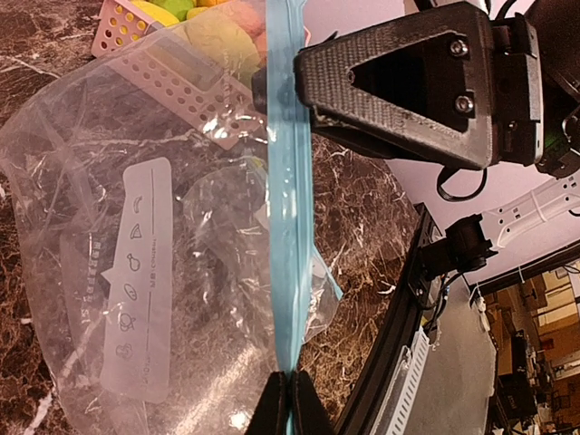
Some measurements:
is the point at (39,372) more distant from the lens than the point at (395,188)
(A) No
(B) Yes
(A)
Estimate the distance from the camera to the point at (82,244).
(A) 0.119 meters
(B) 0.311 meters
(C) 0.192 meters
(C)
Please report the distance between the lens and the point at (84,290).
(A) 0.059 meters
(B) 0.181 meters
(C) 0.033 meters
(D) 0.103 meters
(B)
What distance separates the point at (458,127) from the camera?
(A) 0.163 meters
(B) 0.098 meters
(C) 0.271 meters
(B)
What is the depth value of the point at (167,352)?
(A) 0.104 meters
(B) 0.203 meters
(B)
Does the point at (372,256) lie beyond 0.9 meters of the camera?
(A) No
(B) Yes
(A)
